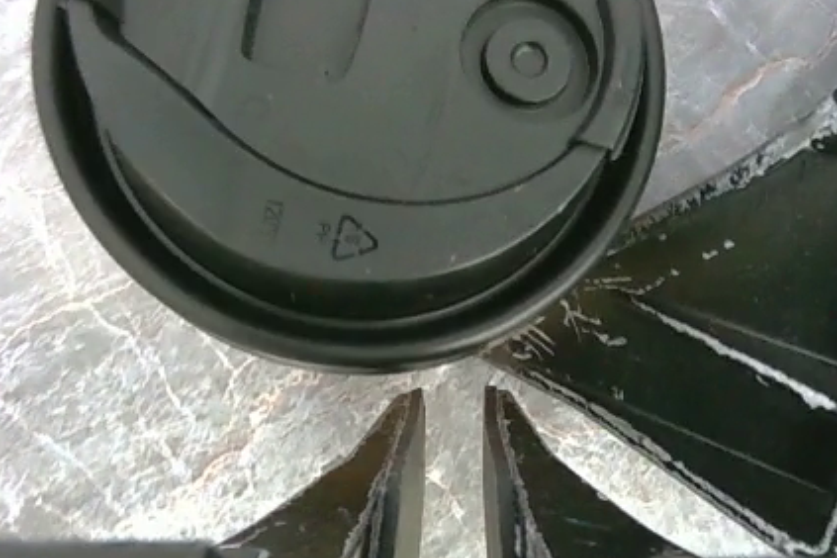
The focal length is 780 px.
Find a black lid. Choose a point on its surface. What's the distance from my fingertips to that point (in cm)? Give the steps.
Where the fingertips would meet: at (451, 410), depth: about 14.9 cm
Black lid: at (351, 78), depth: about 9.5 cm
Forward = object depth - fingertip depth = 9.5 - 14.9 = -5.4 cm
Right of the fingertips: about -1.2 cm
Down from the fingertips: about -4.7 cm
Distance = sqrt(forward^2 + right^2 + down^2) = sqrt((-5.4)^2 + (-1.2)^2 + (-4.7)^2) = 7.3 cm
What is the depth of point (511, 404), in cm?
13.4
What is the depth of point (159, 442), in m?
0.19
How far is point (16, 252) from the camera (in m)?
0.19
